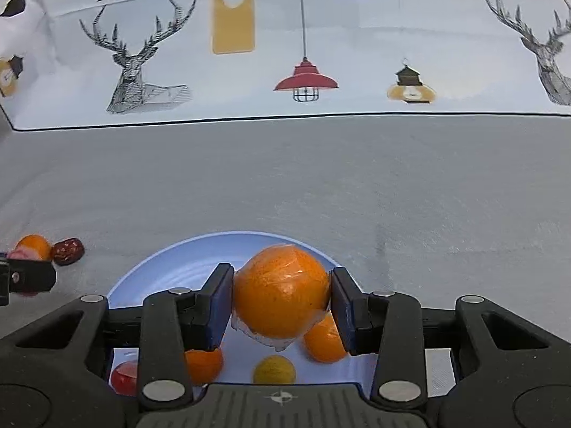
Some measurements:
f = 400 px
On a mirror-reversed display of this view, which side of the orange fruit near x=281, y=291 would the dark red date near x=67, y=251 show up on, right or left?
Right.
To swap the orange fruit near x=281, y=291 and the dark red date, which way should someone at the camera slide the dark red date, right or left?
Right.
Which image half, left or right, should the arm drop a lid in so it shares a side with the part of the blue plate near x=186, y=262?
Left.
